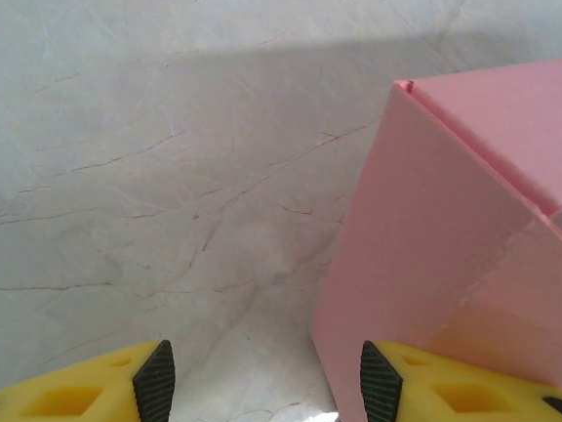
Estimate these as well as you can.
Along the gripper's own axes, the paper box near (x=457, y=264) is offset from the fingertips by 3.6 centimetres right, 3.2 centimetres up and 0.7 centimetres back.
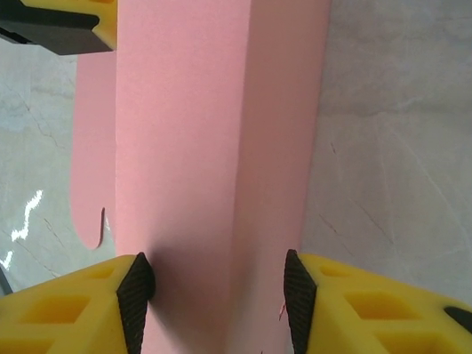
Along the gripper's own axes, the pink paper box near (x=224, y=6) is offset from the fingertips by 0.1 centimetres right, 6.5 centimetres up and 1.3 centimetres forward.
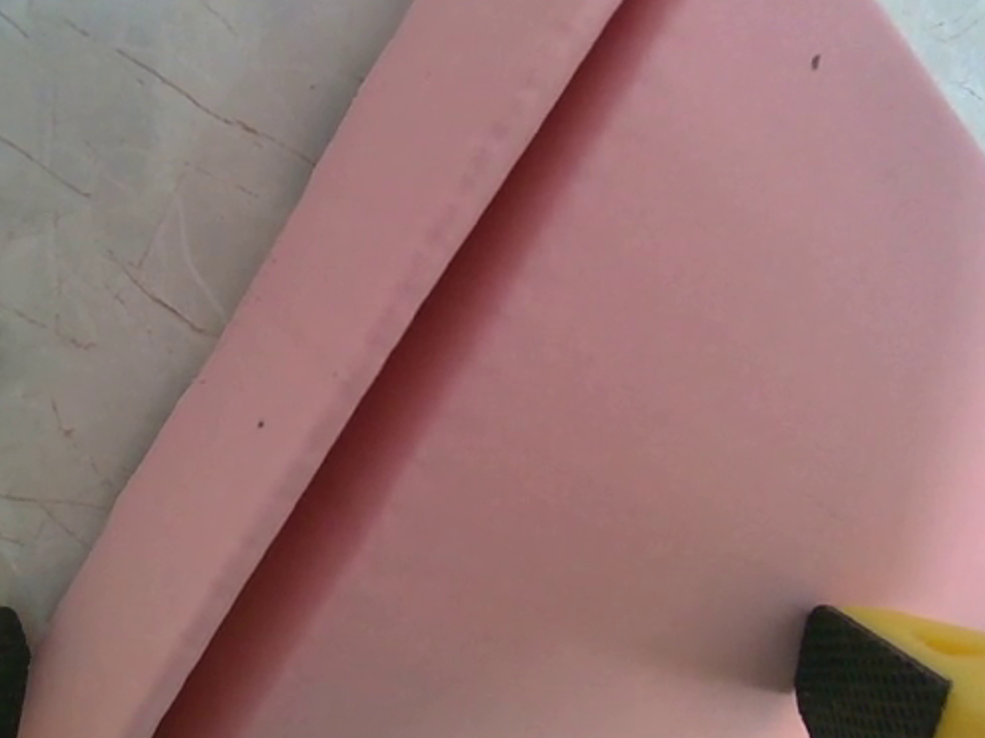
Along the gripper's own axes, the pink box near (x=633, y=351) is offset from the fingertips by 2.3 centimetres right, 3.8 centimetres up and 0.3 centimetres forward.
